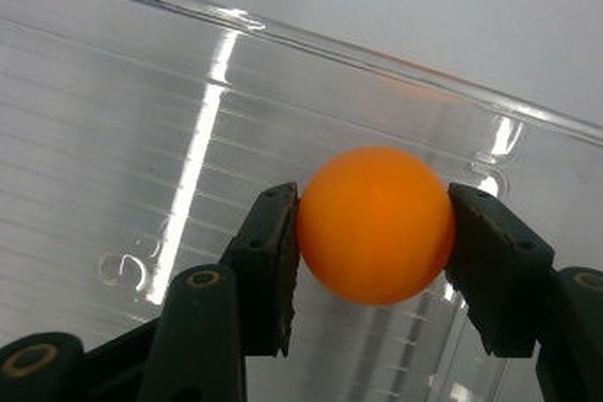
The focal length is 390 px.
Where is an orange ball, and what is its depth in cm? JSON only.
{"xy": [374, 208], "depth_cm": 8.0}
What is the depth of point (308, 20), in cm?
14.4
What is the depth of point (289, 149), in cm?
14.7
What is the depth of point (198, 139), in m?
0.148
